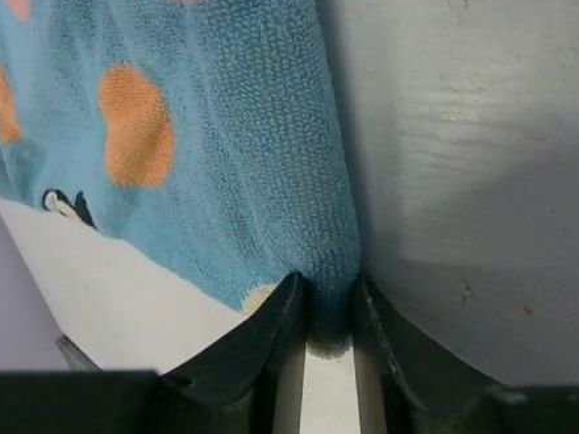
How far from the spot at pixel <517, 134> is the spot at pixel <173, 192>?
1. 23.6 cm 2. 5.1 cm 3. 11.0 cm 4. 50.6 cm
3
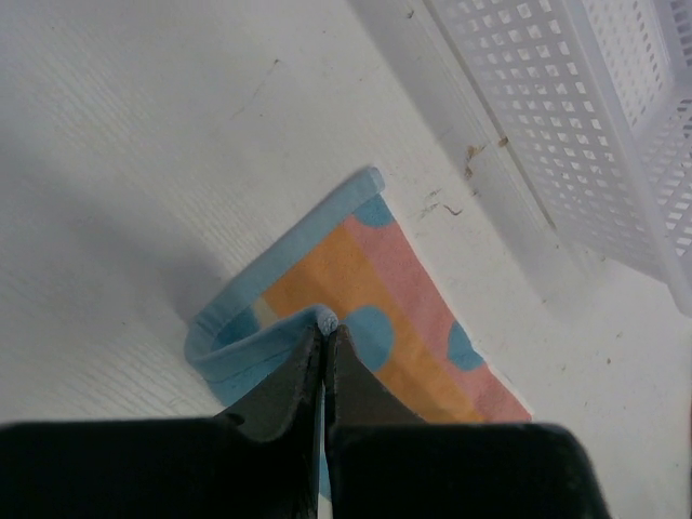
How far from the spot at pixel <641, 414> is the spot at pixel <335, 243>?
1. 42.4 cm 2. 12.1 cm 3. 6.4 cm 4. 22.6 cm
1
